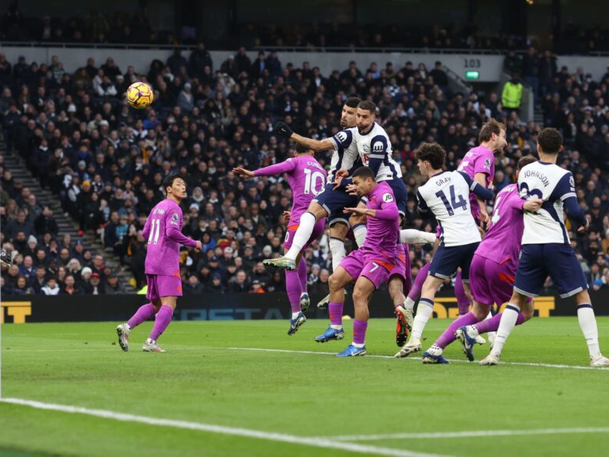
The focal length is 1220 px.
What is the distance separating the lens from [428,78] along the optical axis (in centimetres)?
3808

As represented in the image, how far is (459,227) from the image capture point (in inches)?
508

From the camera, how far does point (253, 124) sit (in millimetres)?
33417

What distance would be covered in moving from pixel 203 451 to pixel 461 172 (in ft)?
23.5

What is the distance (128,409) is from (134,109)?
25.2m

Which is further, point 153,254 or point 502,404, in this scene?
point 153,254

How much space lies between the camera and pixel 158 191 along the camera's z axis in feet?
99.7

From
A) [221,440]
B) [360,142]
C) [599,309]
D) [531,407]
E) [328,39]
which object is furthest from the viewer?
[328,39]

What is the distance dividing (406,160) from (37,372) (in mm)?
23283

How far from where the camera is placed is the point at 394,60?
40.1m

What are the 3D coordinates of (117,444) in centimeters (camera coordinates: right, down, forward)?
(-105, 121, 680)

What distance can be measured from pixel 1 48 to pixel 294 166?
19.9 metres

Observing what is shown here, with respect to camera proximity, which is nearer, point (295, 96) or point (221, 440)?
point (221, 440)

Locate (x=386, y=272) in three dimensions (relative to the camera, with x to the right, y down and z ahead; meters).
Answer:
(0.92, 0.50, 13.64)

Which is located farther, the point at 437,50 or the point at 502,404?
the point at 437,50

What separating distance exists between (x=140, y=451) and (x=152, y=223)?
887cm

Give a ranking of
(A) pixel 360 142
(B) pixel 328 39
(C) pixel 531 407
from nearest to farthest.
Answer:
(C) pixel 531 407, (A) pixel 360 142, (B) pixel 328 39

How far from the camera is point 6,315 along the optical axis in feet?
86.5

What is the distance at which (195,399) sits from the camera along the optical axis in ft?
29.8

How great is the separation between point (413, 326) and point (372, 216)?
50.5 inches

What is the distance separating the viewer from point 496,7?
44233mm

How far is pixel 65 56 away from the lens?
35.6 metres

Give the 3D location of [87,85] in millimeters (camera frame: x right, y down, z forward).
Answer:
(-5947, -3909, 33175)
